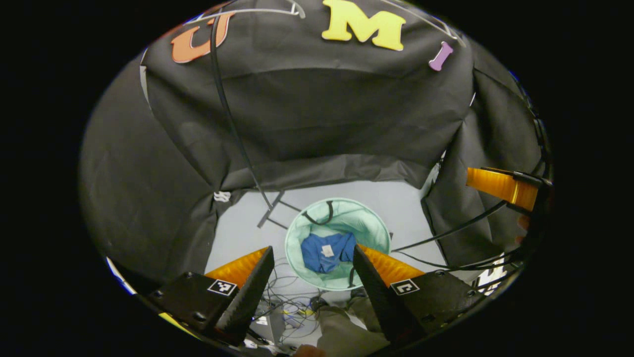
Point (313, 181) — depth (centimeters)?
105.8 cm
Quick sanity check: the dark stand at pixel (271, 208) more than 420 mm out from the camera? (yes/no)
yes
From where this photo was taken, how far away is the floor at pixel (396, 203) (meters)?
1.007 m
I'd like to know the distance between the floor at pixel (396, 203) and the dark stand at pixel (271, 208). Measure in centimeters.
87.2 cm
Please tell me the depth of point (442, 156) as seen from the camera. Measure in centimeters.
77.7 cm
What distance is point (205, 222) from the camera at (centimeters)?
96.2 cm
